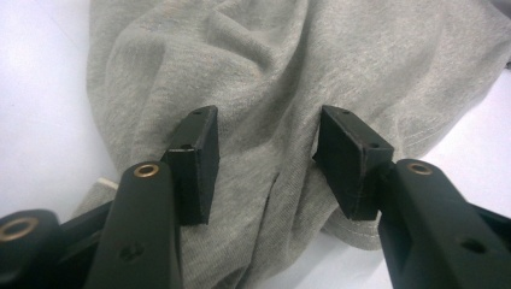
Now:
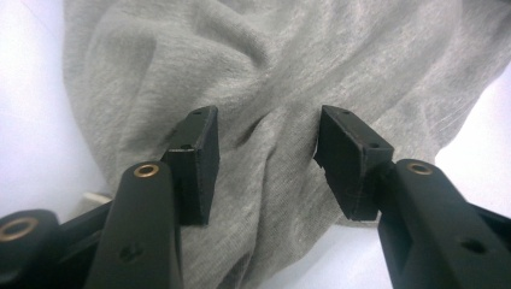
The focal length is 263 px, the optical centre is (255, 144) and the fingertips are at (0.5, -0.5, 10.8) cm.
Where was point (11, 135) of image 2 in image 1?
[37, 138]
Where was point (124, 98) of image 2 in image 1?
[138, 101]
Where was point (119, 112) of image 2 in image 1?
[133, 114]
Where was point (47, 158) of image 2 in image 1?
[68, 158]
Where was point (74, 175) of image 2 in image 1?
[90, 173]
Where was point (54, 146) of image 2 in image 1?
[75, 148]
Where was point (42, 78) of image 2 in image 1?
[67, 87]
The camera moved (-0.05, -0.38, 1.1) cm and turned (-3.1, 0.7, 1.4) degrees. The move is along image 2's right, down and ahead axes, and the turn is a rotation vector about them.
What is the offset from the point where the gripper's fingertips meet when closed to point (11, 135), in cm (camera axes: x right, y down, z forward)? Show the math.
Match in image 1: (37, 138)
Lens distortion: small
Corrected for the turn = (37, 138) rotated by (3.1, -0.7, -1.4) degrees = (31, 129)
Parallax in x = 31 − 11 = 20 px
Pixels from centre = 31 − 255 = -224 px
Depth = (focal length × move right − pixels from centre × move ahead) ÷ parallax = (263 × (-0.05) − (-224) × 1.1) ÷ 20 = (-13.15 − (-246.4)) ÷ 20 = 233.25 ÷ 20 = 11.7 cm
Right of the camera = (x − centre x) × depth ÷ focal length = (11 − 255) × 11.7 ÷ 263 = -10.9 cm
Down from the camera = (y − centre y) × depth ÷ focal length = (135 − 144) × 11.7 ÷ 263 = -0.4 cm
Offset = (right, down, depth) − fingertips = (-10.9, -0.4, 11.7) − (0.5, -0.5, 10.8) = (-11.4, 0.1, 0.9) cm
Between the fingers? no
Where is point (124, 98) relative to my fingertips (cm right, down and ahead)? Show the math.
Match in image 1: (138, 101)
Lens distortion: small, but the parallax is too slight for a reliable depth
Depth ≈ 11.8 cm
Right of the camera = (x − centre x) × depth ÷ focal length = (124 − 255) × 11.8 ÷ 263 = -5.9 cm
Down from the camera = (y − centre y) × depth ÷ focal length = (98 − 144) × 11.8 ÷ 263 = -2.1 cm
Offset = (right, down, depth) − fingertips = (-5.9, -2.1, 11.8) − (0.5, -0.5, 10.8) = (-6.4, -1.6, 1.0) cm
Between the fingers? no
